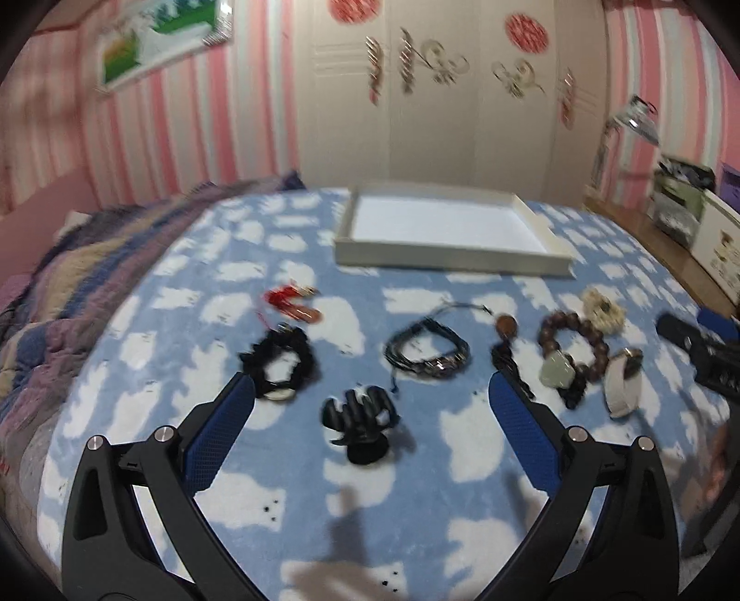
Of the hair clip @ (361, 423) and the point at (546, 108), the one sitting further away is the point at (546, 108).
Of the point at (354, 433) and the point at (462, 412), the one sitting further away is the point at (462, 412).
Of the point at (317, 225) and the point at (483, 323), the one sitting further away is the point at (317, 225).
